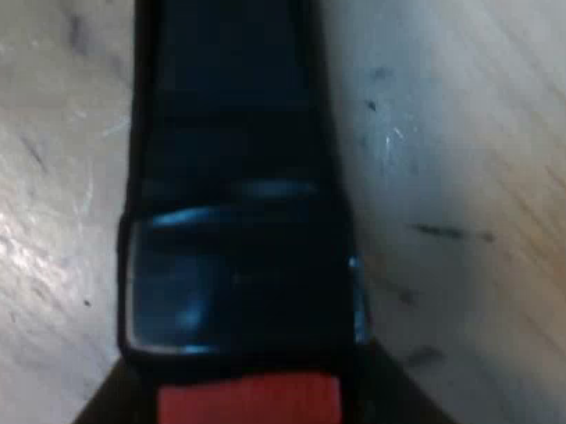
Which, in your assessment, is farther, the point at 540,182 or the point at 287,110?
the point at 540,182

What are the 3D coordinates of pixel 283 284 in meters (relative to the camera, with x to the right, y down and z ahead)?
(0.000, 0.008, 0.088)

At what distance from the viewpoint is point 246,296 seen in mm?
88

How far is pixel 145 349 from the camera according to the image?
0.287 ft

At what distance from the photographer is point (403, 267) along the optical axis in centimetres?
13.2

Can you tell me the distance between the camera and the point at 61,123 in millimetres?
137

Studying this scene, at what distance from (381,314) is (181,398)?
52mm

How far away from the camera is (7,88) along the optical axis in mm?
138

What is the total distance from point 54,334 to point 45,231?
0.02 meters

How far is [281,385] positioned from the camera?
87 millimetres

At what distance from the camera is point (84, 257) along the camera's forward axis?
0.445 feet

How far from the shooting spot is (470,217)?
0.13 m

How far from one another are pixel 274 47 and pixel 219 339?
0.03m

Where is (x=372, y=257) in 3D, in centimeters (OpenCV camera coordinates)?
(1.4, 0.7, 13.3)

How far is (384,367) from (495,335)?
0.04 metres

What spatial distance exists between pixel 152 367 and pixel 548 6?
0.281 feet

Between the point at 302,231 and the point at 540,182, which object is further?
the point at 540,182

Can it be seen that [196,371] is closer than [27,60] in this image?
Yes

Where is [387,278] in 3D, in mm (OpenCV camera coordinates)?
(16, 10, 133)

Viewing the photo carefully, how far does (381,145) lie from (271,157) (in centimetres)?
4.6

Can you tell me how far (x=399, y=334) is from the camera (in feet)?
0.43
